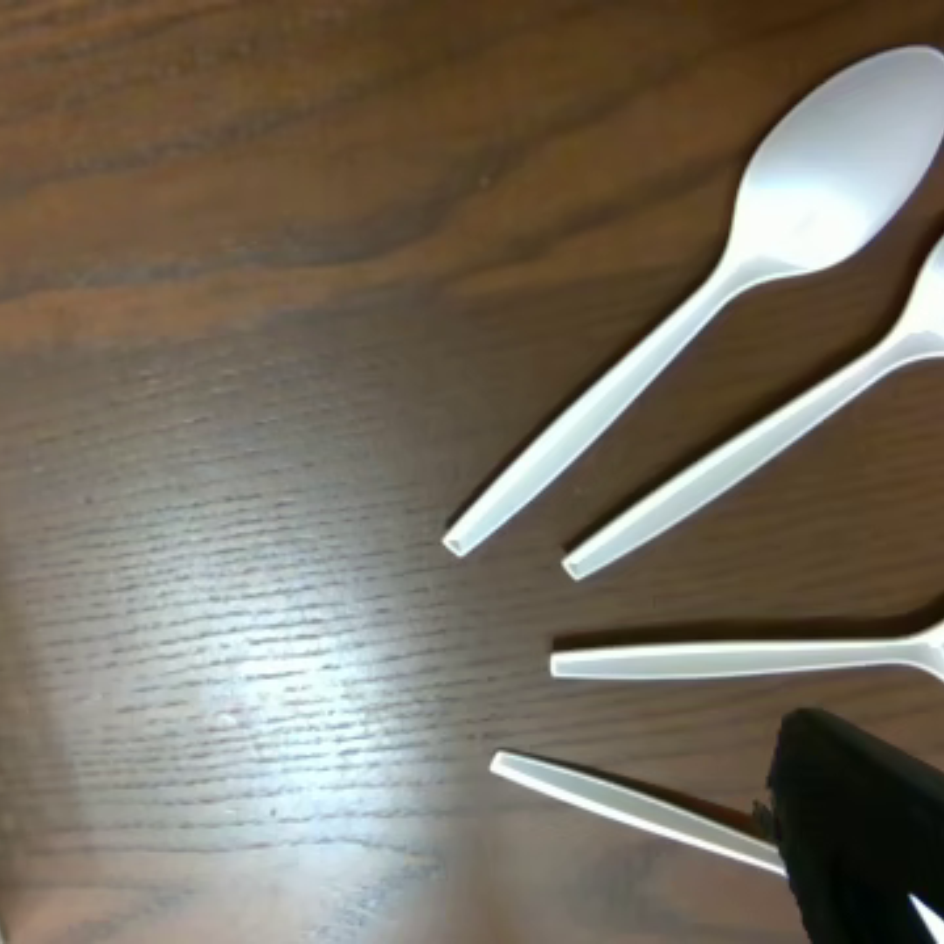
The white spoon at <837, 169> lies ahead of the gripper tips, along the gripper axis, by 14.3 cm.
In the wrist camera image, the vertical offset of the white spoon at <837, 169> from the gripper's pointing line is 5.2 cm up.
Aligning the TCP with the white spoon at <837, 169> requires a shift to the right.
